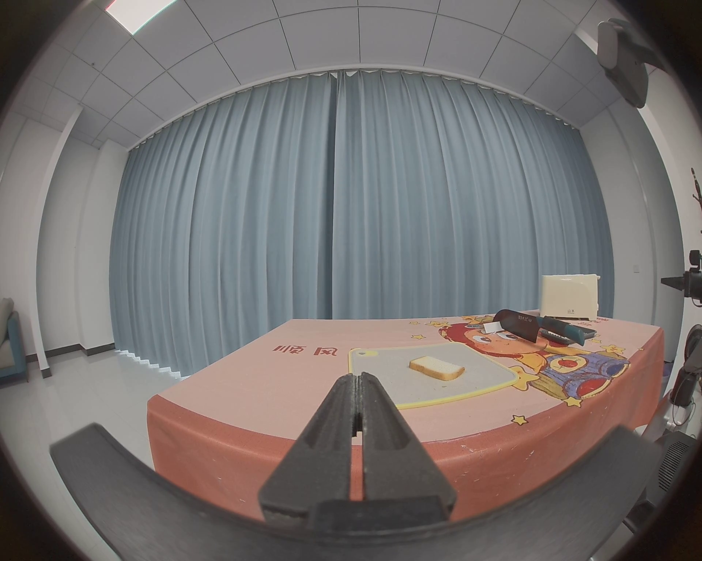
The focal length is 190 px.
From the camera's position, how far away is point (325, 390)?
24.5cm

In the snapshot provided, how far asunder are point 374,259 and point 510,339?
93.5 cm

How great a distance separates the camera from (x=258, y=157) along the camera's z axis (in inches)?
49.80

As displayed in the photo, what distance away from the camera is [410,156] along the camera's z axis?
120.5cm

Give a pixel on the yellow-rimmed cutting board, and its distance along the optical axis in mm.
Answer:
[482,376], 240 mm

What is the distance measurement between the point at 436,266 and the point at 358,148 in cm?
100.2

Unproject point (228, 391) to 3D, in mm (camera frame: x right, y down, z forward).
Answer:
(-173, 157, 219)

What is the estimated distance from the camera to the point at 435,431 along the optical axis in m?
0.152

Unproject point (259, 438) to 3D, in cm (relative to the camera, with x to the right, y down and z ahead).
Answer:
(-9.2, 15.9, 14.7)

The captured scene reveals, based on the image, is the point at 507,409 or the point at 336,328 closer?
the point at 507,409

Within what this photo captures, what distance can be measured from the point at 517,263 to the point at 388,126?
1.437 m

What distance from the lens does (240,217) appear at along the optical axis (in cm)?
125.8

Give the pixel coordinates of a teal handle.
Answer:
(570, 332)

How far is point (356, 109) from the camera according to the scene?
122.7 centimetres

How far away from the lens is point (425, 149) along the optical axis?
1.207m

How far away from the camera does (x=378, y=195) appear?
1.233 meters

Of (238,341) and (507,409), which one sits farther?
(238,341)

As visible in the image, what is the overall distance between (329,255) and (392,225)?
0.453 m

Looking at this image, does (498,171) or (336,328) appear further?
(498,171)
